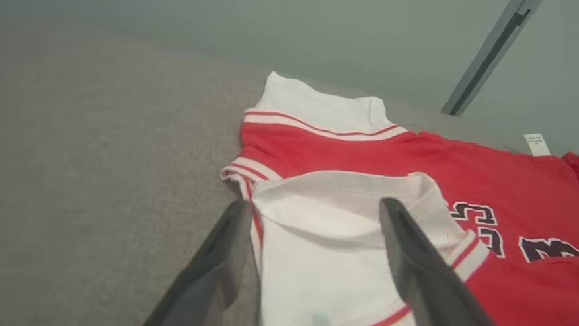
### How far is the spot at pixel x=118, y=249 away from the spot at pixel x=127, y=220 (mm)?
17 millimeters.

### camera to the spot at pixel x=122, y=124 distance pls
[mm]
228 millimeters.

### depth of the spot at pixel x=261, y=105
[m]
0.286 meters.

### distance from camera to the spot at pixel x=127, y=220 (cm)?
17.0 centimeters.

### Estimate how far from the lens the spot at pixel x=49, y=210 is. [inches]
6.5 inches.

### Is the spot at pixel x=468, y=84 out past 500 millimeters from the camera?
Yes.

